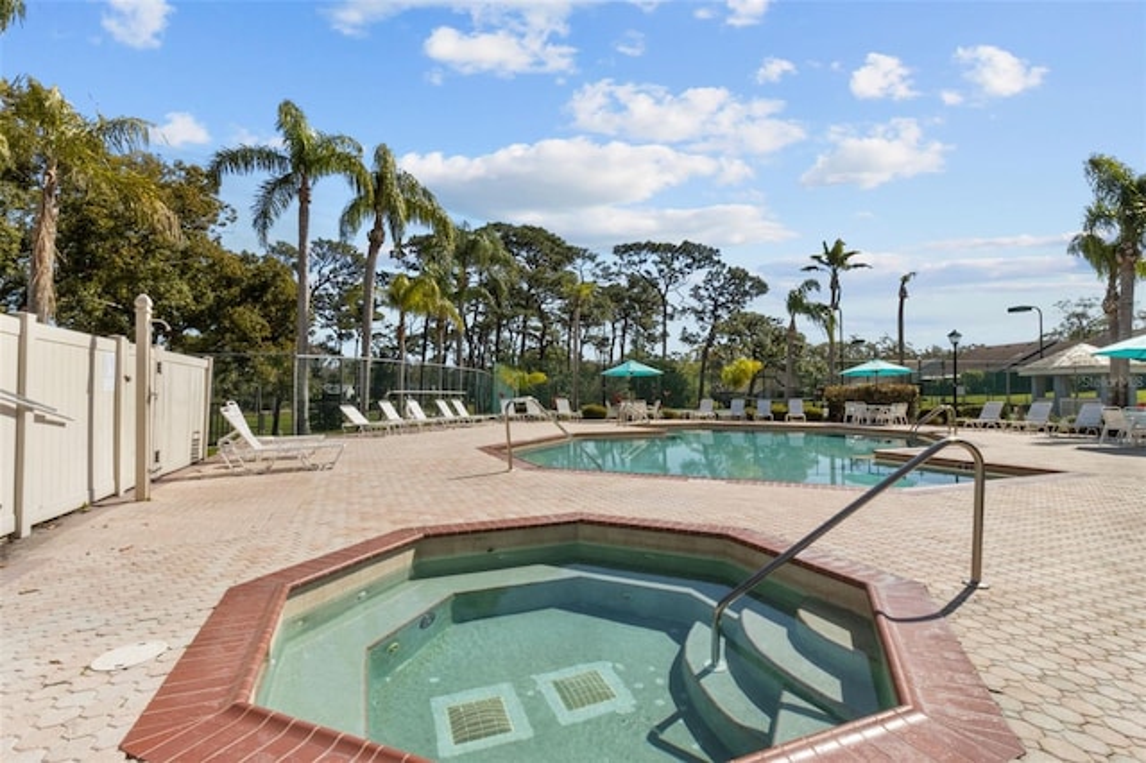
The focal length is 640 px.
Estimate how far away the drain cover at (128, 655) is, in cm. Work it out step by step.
Endpoints: (88, 666), (168, 646)
Physical size ~ 38.6 cm
Size in the image = sqrt((168 - 88)**2 + (666 - 646)**2) = 82 px
Depth = focal length * physical size / size in the image = 640 * 38.6 / 82 = 301.3 cm
